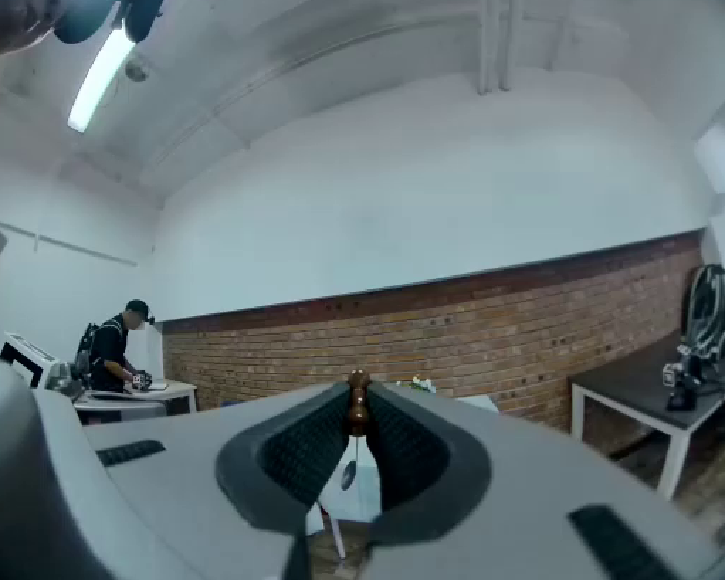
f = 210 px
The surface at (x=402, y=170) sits 1197 mm from the camera.
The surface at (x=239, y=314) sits 1624 mm from the camera.
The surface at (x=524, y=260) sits 939 mm from the camera.
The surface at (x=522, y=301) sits 1033 mm from the camera.
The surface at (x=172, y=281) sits 1808 mm from the camera.
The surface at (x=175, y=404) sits 1529 mm from the camera.
